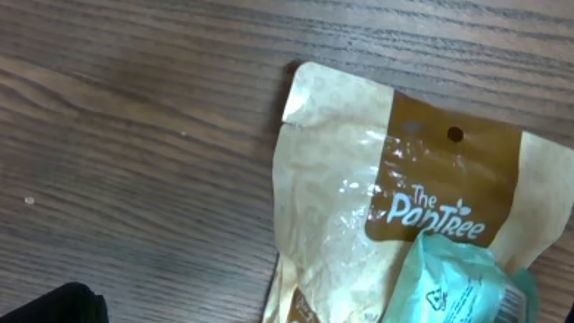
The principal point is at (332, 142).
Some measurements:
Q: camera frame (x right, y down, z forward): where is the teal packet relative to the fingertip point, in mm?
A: 56, 37, 105
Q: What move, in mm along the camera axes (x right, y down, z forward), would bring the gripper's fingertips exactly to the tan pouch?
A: 28, -23, 106
